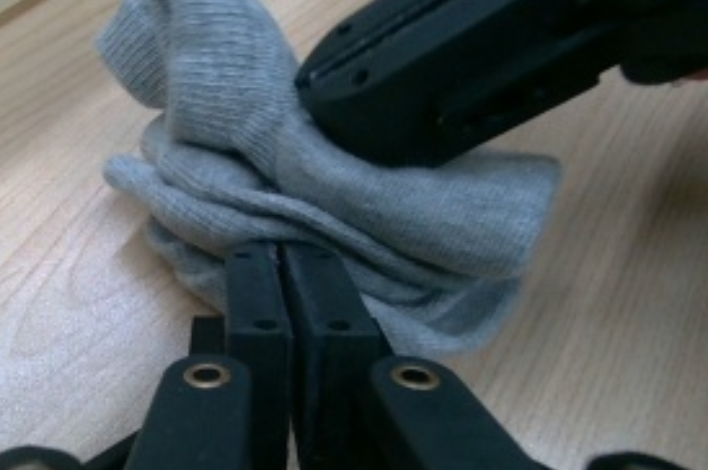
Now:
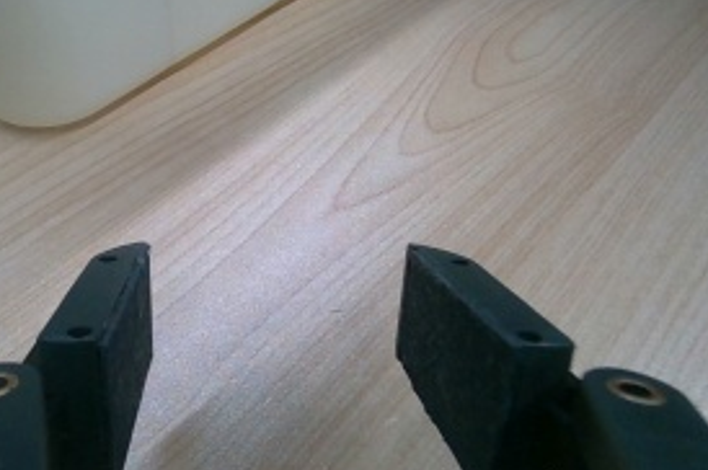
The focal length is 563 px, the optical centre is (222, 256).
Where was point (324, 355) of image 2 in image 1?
out of view
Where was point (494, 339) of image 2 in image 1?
on the gripper
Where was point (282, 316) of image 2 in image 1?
out of view
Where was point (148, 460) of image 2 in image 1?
out of view
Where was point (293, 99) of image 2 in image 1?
out of view
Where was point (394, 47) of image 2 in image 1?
[61, 144]
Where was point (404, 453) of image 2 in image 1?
out of view
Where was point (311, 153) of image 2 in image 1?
out of view
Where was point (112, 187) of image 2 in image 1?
out of view
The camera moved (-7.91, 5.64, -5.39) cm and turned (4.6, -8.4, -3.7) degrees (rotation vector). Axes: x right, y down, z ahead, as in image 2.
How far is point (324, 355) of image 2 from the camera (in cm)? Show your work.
In image 1: out of view, so can't triangulate
Depth by eye ≈ 12.8 cm
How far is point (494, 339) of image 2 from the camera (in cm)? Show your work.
In image 1: it moves with the camera, so can't triangulate
Depth by eye ≈ 7.0 cm
